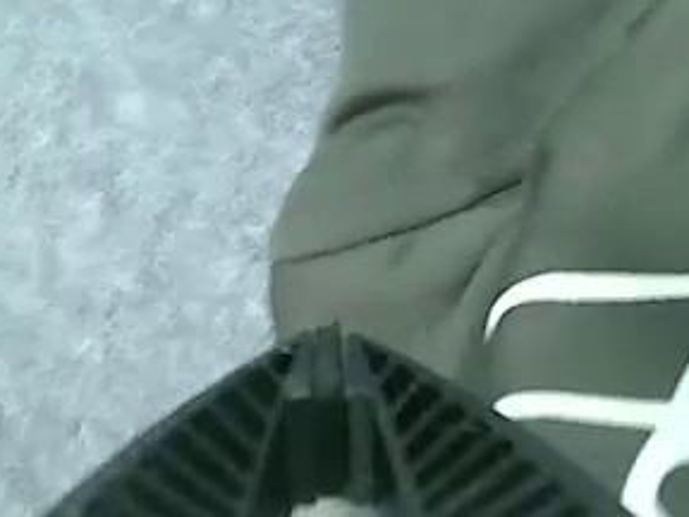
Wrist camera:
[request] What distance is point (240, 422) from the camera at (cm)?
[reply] about 11.6 centimeters
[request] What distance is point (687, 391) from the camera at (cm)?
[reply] about 14.5 centimeters
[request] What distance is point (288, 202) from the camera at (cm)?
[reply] about 23.9 centimeters
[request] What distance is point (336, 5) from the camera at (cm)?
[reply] about 24.4 centimeters
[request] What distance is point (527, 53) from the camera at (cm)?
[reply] about 21.6 centimeters
